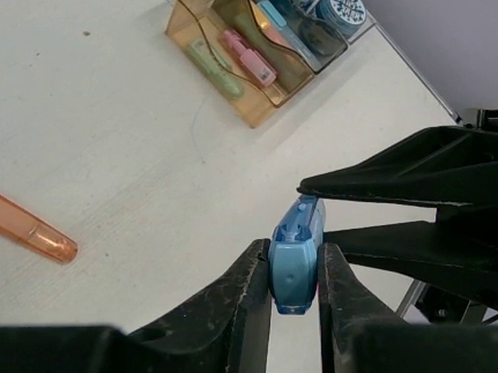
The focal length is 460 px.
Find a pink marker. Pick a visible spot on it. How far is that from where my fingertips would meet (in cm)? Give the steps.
Where the fingertips would meet: at (296, 252), depth ≈ 14.9 cm
Pink marker: at (250, 59), depth ≈ 55.4 cm
Ahead = object depth - fingertip depth = 55.4 - 14.9 = 40.5 cm
Right of the fingertips ≈ -7.1 cm
Down from the fingertips ≈ -19.1 cm
Total distance = sqrt(ahead^2 + right^2 + down^2) = sqrt(40.5^2 + (-7.1)^2 + (-19.1)^2) = 45.3 cm
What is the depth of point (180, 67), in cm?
52.4
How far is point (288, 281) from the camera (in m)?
0.126
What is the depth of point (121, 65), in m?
0.486
